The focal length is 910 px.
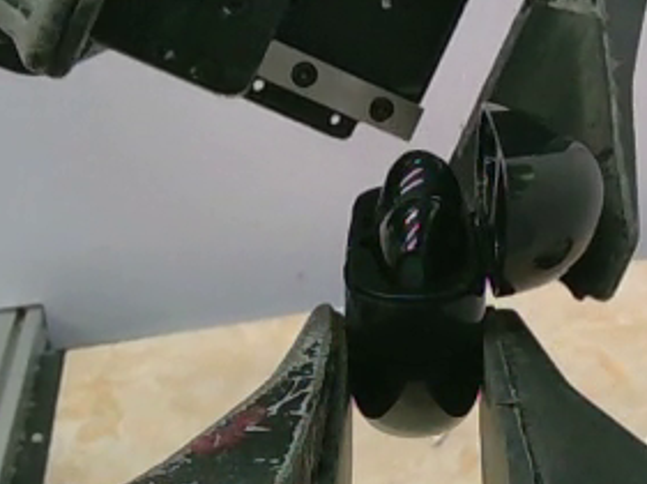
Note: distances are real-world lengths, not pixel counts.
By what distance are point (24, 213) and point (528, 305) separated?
0.403m

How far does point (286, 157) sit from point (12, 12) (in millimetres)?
594

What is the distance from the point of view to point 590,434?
0.296 ft

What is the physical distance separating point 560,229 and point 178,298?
68.8 cm

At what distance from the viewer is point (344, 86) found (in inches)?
8.12

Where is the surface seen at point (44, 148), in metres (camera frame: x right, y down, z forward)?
(-0.210, -0.072, 0.725)

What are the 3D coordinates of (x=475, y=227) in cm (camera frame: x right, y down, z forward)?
(2.2, -0.2, 12.6)

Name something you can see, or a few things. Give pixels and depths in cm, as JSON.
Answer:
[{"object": "black earbud", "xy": [410, 213], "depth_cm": 12.4}]

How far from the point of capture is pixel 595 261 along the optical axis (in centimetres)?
14.0

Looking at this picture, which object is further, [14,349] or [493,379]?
[14,349]

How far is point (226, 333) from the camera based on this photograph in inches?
28.14

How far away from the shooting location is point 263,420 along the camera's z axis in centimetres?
9.9

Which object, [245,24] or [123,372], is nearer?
[245,24]

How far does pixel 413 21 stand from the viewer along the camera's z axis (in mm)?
211

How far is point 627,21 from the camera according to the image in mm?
168

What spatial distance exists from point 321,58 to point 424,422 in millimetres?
103

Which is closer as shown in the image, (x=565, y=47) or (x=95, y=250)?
(x=565, y=47)

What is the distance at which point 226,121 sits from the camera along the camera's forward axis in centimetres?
73.6
